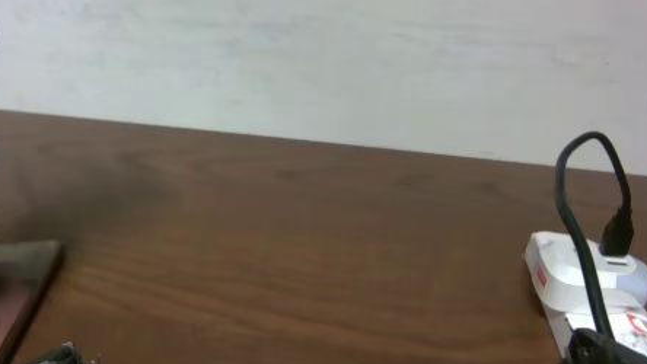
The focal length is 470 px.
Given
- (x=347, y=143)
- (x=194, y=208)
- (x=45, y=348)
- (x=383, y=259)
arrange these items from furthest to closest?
1. (x=347, y=143)
2. (x=194, y=208)
3. (x=383, y=259)
4. (x=45, y=348)

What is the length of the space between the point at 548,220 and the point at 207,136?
16.20 inches

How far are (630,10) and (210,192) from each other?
0.458 m

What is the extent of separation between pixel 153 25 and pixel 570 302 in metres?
0.525

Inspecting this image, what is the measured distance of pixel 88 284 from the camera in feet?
1.169

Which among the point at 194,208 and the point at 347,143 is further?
the point at 347,143

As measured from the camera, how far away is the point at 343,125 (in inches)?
23.29

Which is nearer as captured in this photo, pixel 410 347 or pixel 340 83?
pixel 410 347

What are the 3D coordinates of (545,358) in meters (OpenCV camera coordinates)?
(0.147, 0.117, 0.308)

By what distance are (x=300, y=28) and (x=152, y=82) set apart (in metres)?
0.209

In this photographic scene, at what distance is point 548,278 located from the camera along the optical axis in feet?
1.062

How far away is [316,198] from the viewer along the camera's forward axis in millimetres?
484

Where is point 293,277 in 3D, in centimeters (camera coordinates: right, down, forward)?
(-2.4, 7.6, 37.4)

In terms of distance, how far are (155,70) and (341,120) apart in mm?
244

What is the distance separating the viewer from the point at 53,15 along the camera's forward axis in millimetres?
589

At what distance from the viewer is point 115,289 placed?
13.93 inches

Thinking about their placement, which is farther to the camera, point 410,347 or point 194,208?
point 194,208

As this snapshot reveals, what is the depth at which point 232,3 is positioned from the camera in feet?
1.790

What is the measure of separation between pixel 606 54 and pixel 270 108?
0.376m

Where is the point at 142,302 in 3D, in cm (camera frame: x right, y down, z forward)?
(-13.4, 8.9, 34.2)

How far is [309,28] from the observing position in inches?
21.40

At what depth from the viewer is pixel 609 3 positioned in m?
0.482

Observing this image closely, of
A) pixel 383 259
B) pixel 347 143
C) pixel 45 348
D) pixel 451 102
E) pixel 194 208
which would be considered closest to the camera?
pixel 45 348
